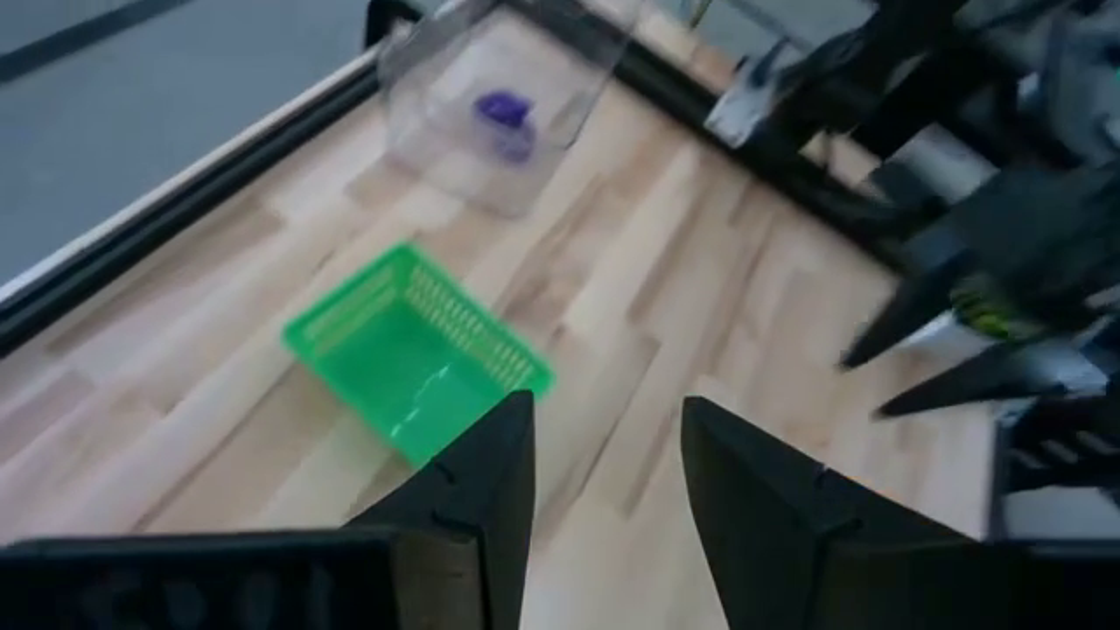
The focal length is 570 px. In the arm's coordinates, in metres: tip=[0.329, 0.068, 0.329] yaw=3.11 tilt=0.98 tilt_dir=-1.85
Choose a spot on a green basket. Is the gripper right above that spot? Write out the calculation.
Green basket: at (410, 350)
Going straight down, the gripper lands at: (413, 614)
Error right in the image ≈ -0.030 m
Error up in the image ≈ 0.179 m
Image right, in the arm's axes = (cos(yaw), sin(yaw)) = (cos(3.11), sin(3.11)) = (-1.000, 0.032)
Image up, in the arm's axes = (-sin(yaw), cos(yaw)) = (-0.032, -1.000)
Move = error right · image right + error up · image up = -0.030 · (-1.000, 0.032) + 0.179 · (-0.032, -1.000) = (0.024, -0.180) m
New position = tip + move = (0.329, 0.068) + (0.024, -0.180) = (0.353, -0.112) m
Distance to move = √(0.024² + (-0.180)²) = 0.182 m
Lined up (within 0.02 m)? 0.182 ≥ 0.02, so no
